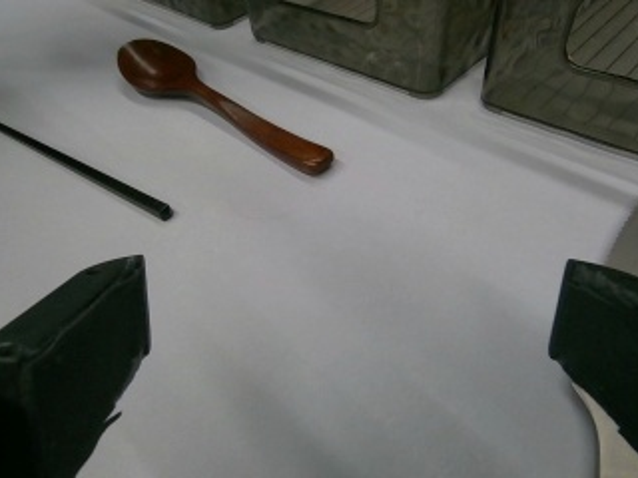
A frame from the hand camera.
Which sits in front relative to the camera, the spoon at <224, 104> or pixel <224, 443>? pixel <224, 443>
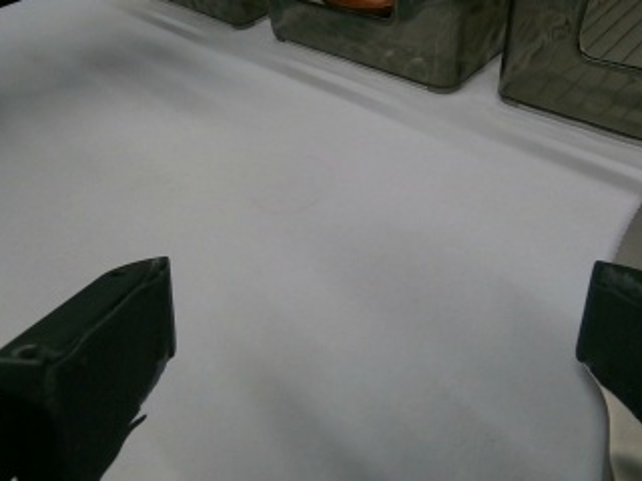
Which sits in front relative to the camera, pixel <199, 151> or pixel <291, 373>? pixel <291, 373>
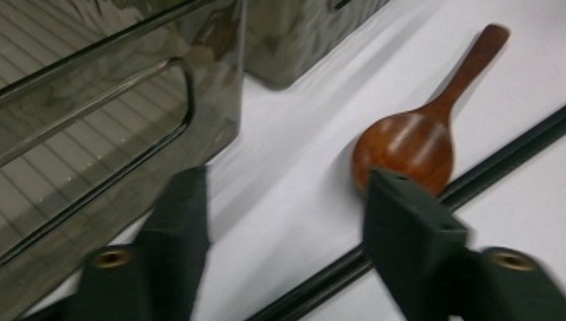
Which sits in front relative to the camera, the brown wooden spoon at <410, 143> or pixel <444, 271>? pixel <444, 271>
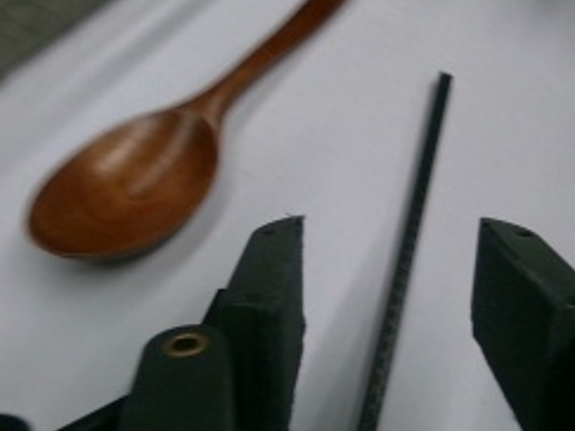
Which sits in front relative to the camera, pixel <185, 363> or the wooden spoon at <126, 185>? pixel <185, 363>
